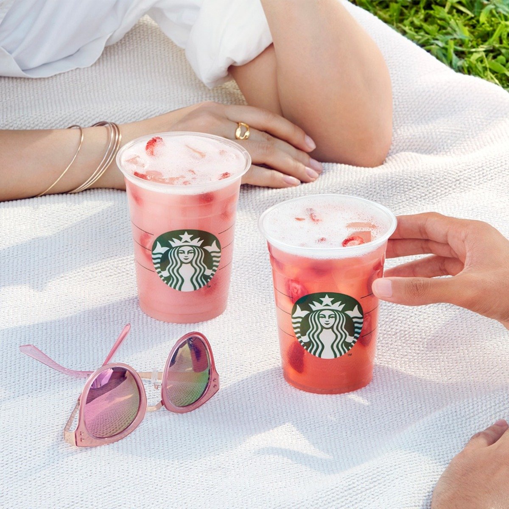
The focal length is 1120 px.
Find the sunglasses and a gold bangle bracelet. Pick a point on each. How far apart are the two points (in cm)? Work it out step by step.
Sunglasses: pixel (127, 390), depth ≈ 76.5 cm
Gold bangle bracelet: pixel (68, 164), depth ≈ 100.1 cm
Gap across the image ≈ 19.1 cm
Depth gap = 100.1 − 76.5 = 23.6 cm
Total distance = √(gap across the image² + depth gap²) = √(19.1² + 23.6²) = 30.4 cm
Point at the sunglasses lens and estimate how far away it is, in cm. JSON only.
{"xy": [111, 402], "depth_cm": 75.7}
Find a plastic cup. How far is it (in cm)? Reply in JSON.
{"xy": [325, 293], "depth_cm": 75.4}
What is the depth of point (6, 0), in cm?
103.1
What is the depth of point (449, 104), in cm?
111.8
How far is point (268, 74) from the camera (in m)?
1.088
